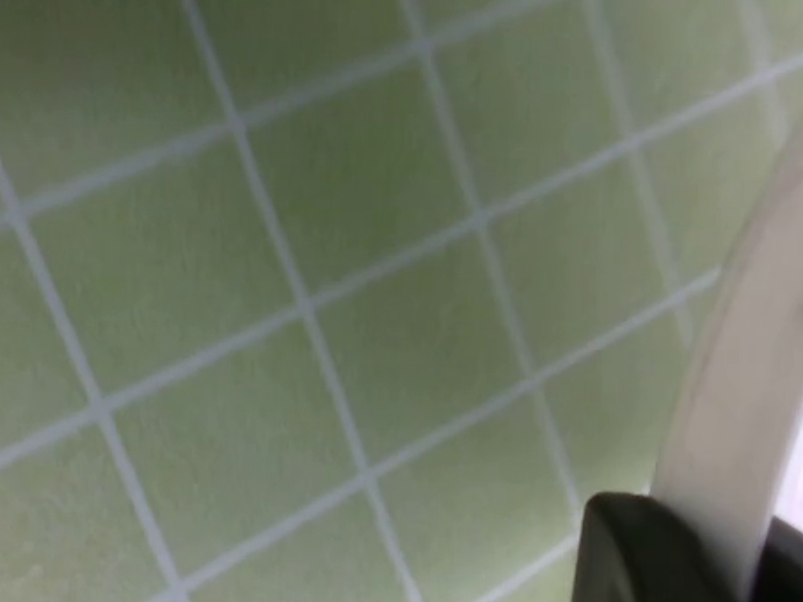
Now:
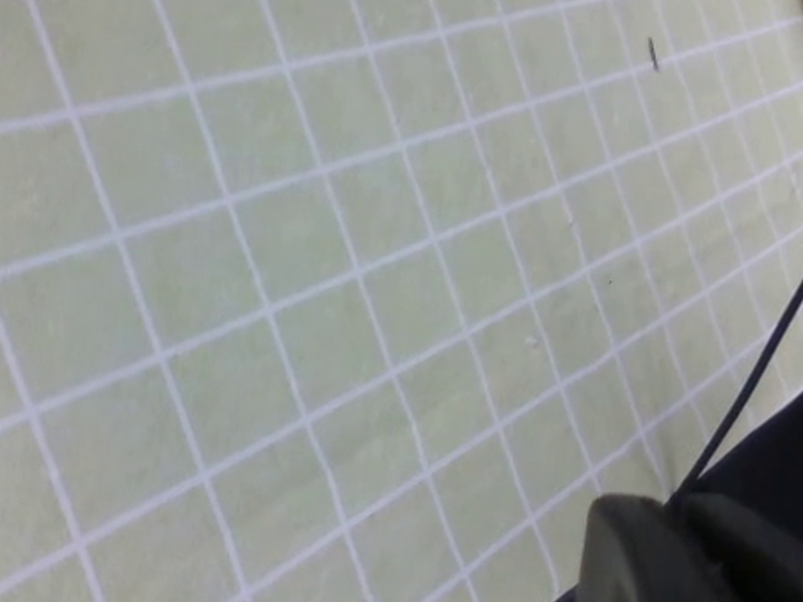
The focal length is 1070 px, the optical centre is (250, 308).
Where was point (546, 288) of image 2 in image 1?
out of view
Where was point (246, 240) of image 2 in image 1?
[395, 534]
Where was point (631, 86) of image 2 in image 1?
out of view
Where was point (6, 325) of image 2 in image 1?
out of view
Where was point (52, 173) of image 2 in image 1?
[66, 519]
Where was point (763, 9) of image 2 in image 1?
out of view
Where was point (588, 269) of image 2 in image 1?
out of view
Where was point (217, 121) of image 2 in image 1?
[349, 349]
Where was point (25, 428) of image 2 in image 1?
out of view
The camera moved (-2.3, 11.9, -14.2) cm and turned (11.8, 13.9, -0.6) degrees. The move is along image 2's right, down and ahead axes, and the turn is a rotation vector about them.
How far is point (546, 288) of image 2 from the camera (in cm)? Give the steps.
In image 1: out of view, so can't triangulate
Depth by eye ≈ 46.1 cm
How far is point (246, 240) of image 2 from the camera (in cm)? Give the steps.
In image 1: (395, 534)
Lens distortion: small
With the camera's turn undone = (395, 534) rotated by (-11.8, -13.9, 0.6) degrees = (130, 778)
Shift in y = 778 - 240 = 538 px
Pixels from centre = 778 - 308 = 470 px
Depth = (focal length · move down - pixels from centre · move ahead) / shift = (1070 · 11.9 - 470 · (-14.2)) / 538 = (12733 - (-6674)) / 538 = 19407 / 538 = 36.1 cm
